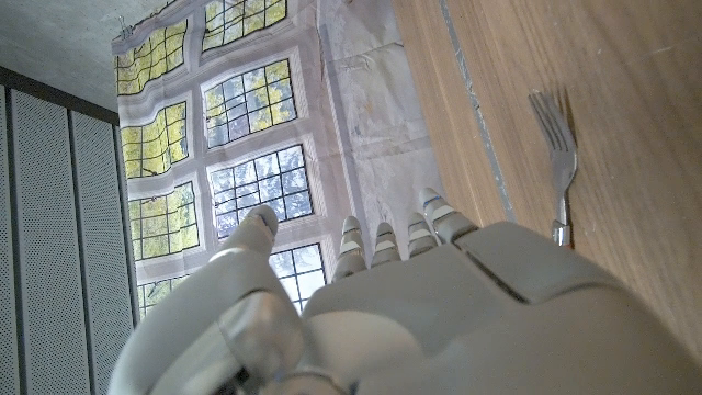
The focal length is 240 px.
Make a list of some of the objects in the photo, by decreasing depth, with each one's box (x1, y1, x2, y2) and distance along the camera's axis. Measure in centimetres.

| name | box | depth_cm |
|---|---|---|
| window print curtain | [112, 0, 441, 317] | 61.3 |
| silver metal fork | [529, 91, 577, 247] | 17.2 |

